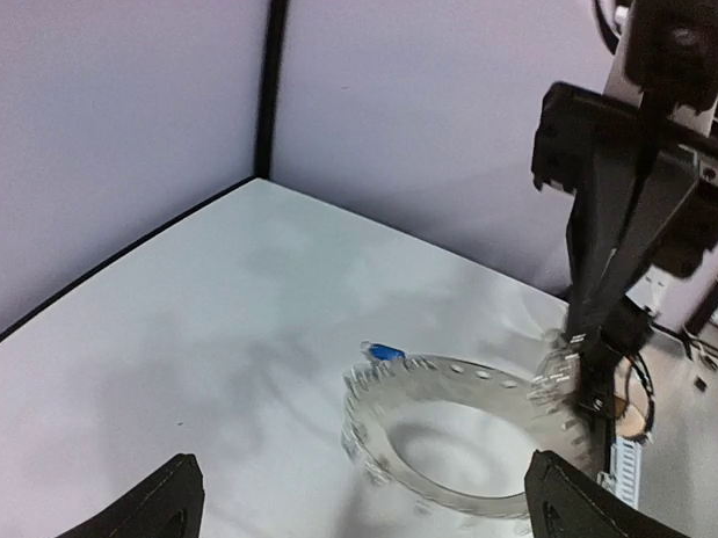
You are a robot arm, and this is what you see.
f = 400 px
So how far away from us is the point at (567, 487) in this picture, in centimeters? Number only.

7.1

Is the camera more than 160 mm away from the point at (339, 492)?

yes

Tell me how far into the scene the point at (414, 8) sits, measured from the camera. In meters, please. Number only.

0.586

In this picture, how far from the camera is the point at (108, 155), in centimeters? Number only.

50.3

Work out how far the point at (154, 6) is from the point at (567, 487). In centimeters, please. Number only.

67.0

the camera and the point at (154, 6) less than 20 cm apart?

no

